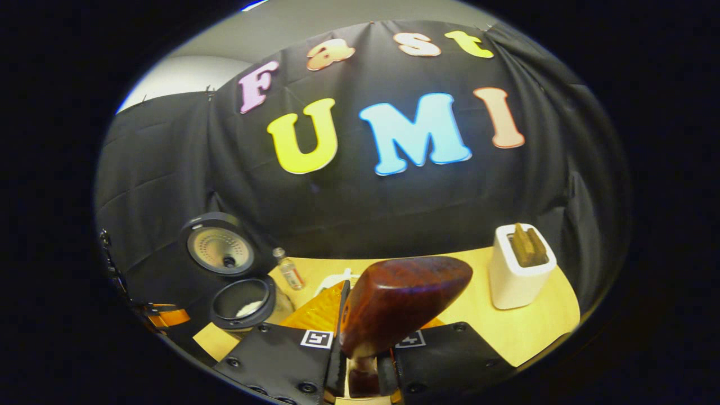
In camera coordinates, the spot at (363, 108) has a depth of 60.1 cm.
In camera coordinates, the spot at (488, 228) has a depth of 62.6 cm.
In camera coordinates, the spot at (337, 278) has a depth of 62.4 cm.
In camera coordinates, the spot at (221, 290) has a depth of 37.7 cm.
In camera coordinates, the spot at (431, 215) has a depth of 67.7 cm.
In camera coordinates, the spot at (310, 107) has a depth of 62.8 cm.
